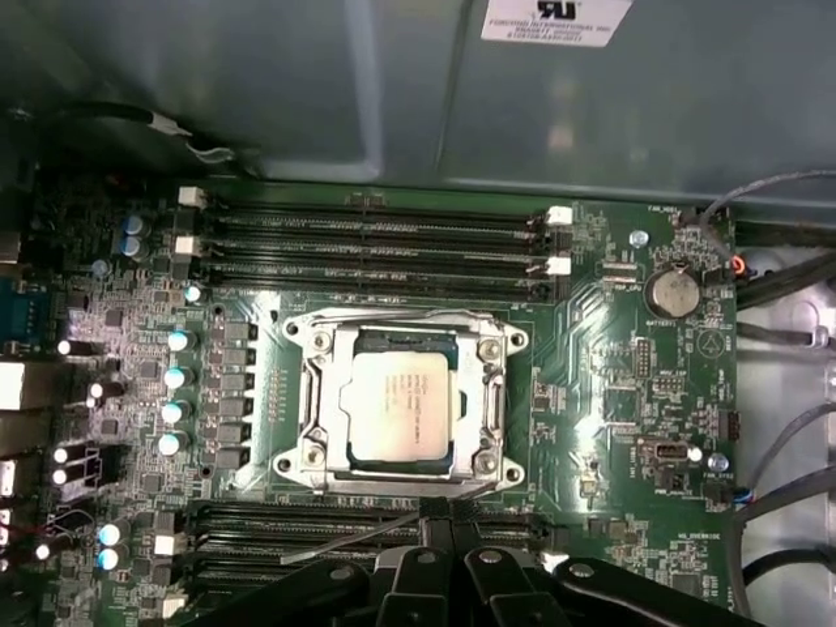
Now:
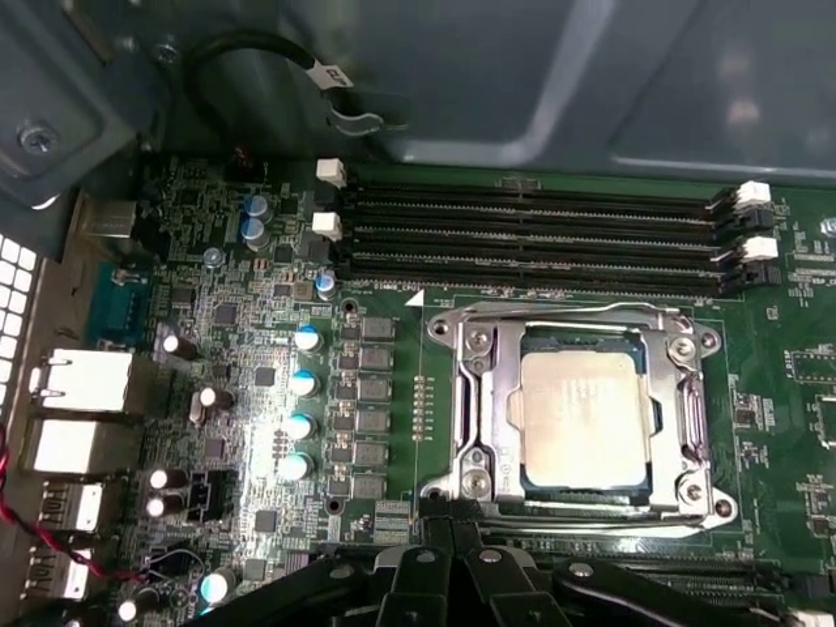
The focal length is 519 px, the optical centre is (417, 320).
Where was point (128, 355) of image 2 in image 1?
[21, 365]
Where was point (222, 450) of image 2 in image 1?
[116, 428]
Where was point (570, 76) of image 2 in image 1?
[376, 128]
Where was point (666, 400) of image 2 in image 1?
[472, 391]
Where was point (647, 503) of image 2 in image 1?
[447, 472]
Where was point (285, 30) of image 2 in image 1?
[115, 95]
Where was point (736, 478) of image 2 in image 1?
[527, 451]
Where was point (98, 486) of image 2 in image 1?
[11, 462]
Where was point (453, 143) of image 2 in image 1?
[307, 163]
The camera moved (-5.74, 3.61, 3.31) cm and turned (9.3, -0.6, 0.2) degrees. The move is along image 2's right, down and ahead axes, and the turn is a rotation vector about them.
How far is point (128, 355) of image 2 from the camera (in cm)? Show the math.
In image 1: (21, 365)
Lens distortion: small
With the camera's turn undone = (21, 365) rotated by (-9.3, 0.6, -0.2) degrees = (19, 453)
Shift in x = 19 - 128 = -109 px
Pixels from centre = 19 - 417 = -398 px
Depth = (focal length * move right - pixels from centre * move ahead) / shift = (519 * (-5.74) - (-398) * 3.31) / (-109) = (-2979.06 - (-1317.38)) / (-109) = -1661.68 / (-109) = 15.2 cm
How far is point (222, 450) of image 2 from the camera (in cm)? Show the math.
In image 1: (116, 428)
Lens distortion: small
With the camera's turn undone = (116, 428) rotated by (-9.3, 0.6, -0.2) degrees = (109, 520)
Shift in x = 109 - 222 = -113 px
Pixels from centre = 109 - 417 = -308 px
Depth = (focal length * move right - pixels from centre * move ahead) / shift = (519 * (-5.74) - (-308) * 3.31) / (-113) = (-2979.06 - (-1019.48)) / (-113) = -1959.58 / (-113) = 17.3 cm
